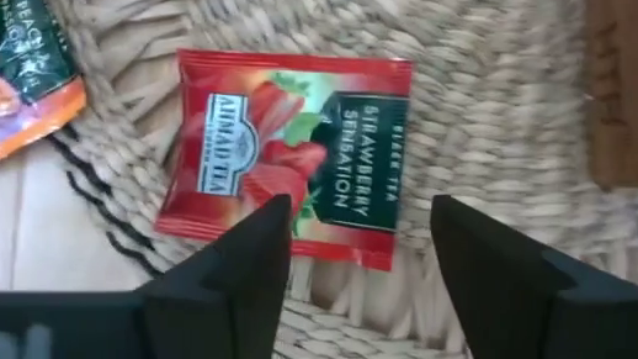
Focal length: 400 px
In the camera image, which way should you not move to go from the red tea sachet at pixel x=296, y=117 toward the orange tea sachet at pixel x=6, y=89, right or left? Right
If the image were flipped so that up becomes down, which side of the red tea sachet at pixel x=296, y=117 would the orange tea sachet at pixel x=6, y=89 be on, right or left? Left
